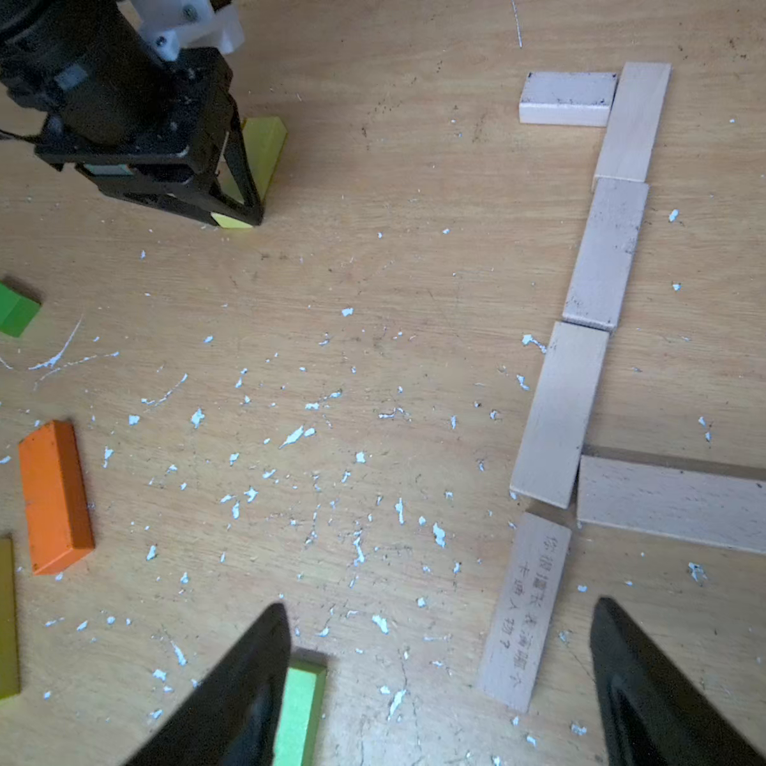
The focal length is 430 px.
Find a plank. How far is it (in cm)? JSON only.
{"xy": [518, 629], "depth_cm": 19.4}
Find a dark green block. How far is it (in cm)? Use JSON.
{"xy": [7, 309], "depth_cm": 33.1}
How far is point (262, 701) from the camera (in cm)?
8.4
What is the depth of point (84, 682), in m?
0.241
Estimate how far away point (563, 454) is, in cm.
21.4
